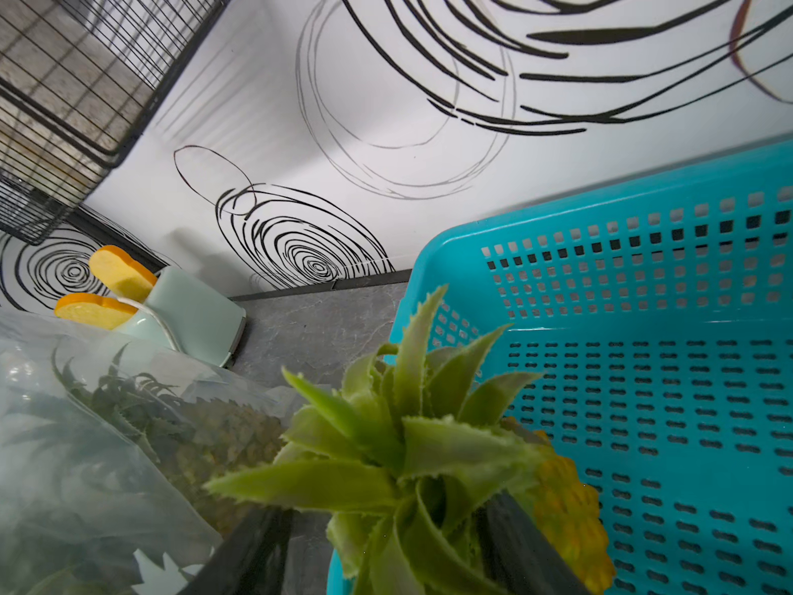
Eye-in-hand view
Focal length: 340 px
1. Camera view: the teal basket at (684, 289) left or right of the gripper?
Right.
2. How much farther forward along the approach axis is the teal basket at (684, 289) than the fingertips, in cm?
14.6 centimeters.
